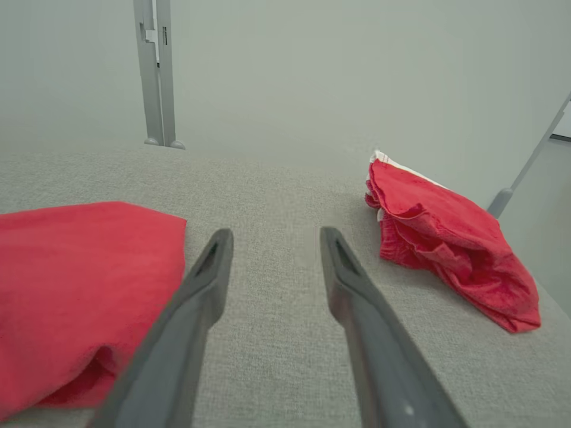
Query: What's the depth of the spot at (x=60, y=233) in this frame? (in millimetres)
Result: 204 mm.
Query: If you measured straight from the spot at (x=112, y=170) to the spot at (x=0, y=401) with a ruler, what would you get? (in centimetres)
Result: 26.5 cm.
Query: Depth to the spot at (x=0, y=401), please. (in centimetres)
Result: 12.6 cm.
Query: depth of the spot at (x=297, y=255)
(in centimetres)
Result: 27.7 cm.
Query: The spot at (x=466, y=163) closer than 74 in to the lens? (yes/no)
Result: Yes.
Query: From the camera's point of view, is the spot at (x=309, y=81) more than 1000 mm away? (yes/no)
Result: No.
